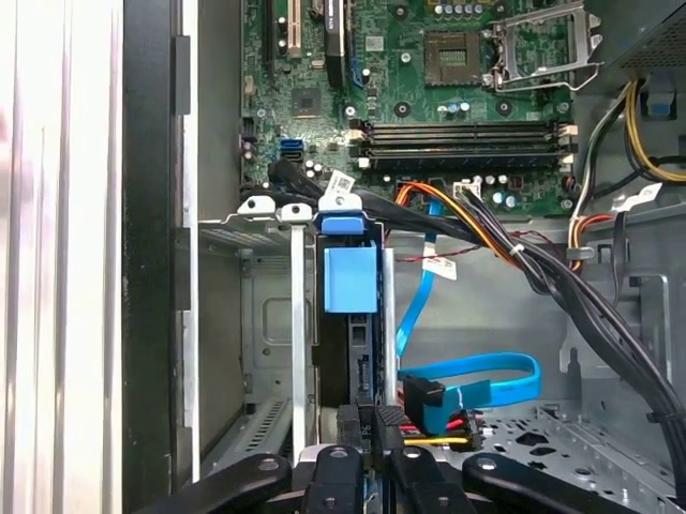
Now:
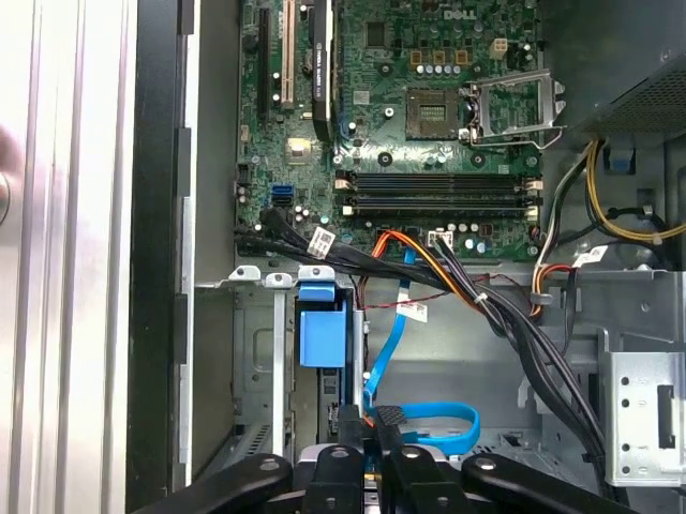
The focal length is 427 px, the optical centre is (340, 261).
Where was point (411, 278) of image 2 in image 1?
[438, 230]
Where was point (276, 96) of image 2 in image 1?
[282, 43]
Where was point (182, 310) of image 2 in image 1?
[185, 246]
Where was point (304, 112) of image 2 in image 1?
[313, 61]
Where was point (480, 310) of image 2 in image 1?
[517, 263]
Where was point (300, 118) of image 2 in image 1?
[309, 67]
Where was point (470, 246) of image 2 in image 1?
[498, 201]
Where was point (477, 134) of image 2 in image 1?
[502, 78]
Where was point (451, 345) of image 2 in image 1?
[478, 312]
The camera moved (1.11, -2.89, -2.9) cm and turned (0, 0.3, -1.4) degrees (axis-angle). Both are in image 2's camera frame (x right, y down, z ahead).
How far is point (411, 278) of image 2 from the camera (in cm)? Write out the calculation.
Match in image 1: (438, 230)
Lens distortion: small
With the camera's turn undone = (438, 230) rotated by (0, -0.3, 1.4) degrees = (436, 232)
Parallax in y = 232 - 278 = -46 px
Pixels from centre = 232 - 261 = -29 px
Depth = (focal length * move down - pixels from centre * move ahead) / parallax = (427 * (-2.89) - (-29) * (-2.9)) / (-46) = (-1234.03 - 84.1) / (-46) = -1318.13 / (-46) = 28.7 cm
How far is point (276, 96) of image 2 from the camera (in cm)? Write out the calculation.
Match in image 1: (282, 43)
Lens distortion: small
With the camera's turn undone = (282, 43) rotated by (0, -0.3, 1.4) degrees = (285, 41)
Parallax in y = 41 - 96 = -55 px
Pixels from centre = 41 - 261 = -220 px
Depth = (focal length * move down - pixels from centre * move ahead) / parallax = (427 * (-2.89) - (-220) * (-2.9)) / (-55) = (-1234.03 - 638) / (-55) = -1872.03 / (-55) = 34.0 cm
